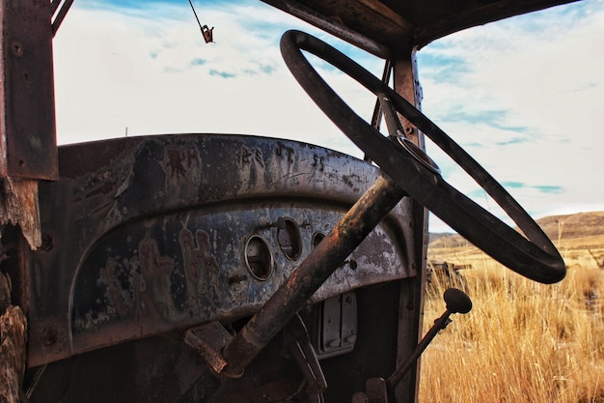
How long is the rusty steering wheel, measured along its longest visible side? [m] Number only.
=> 0.44
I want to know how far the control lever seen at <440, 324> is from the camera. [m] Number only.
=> 1.73
